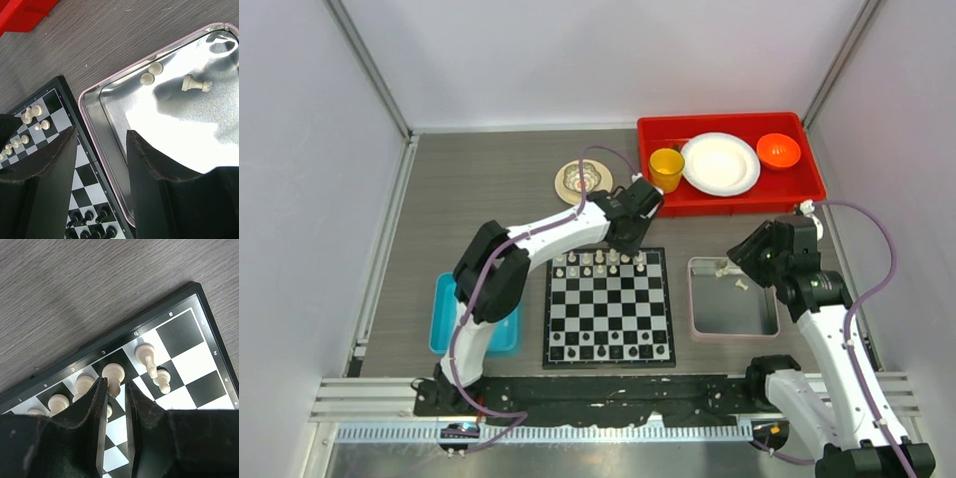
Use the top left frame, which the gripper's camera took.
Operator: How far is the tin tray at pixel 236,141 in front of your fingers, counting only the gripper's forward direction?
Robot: About 40 millimetres.
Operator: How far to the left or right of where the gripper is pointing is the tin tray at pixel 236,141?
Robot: 147 millimetres right.
